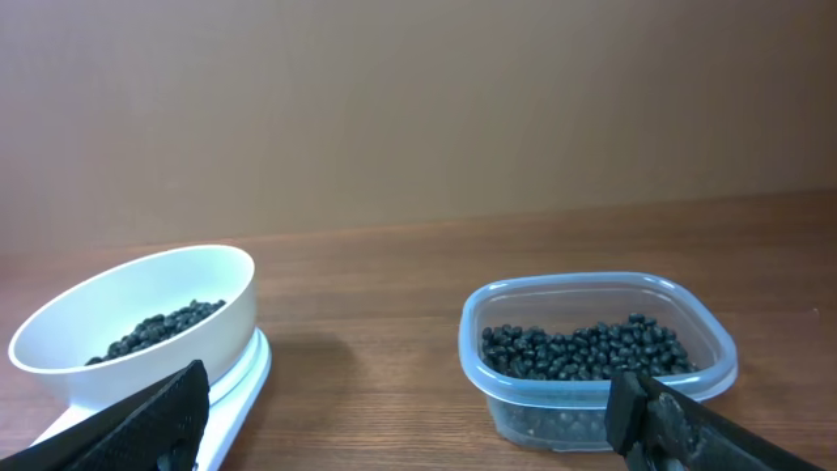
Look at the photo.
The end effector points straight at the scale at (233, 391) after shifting 0.144 meters left and 0.179 meters down.
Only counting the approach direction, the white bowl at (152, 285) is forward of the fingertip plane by 0.266 meters.
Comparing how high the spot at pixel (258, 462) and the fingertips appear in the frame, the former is lower.
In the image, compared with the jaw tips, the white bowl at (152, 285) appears higher.
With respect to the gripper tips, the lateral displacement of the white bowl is 0.248 meters left.
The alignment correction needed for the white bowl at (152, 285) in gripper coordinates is 0.248 meters left and 0.137 meters down.
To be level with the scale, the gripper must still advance 0.178 meters.
